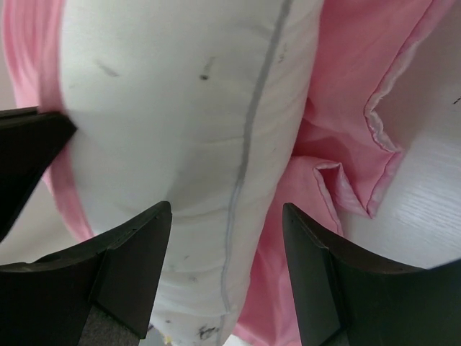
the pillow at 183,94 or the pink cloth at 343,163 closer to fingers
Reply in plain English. Measured against the pillow at 183,94 and the pink cloth at 343,163, the gripper tips sit closer to the pillow.
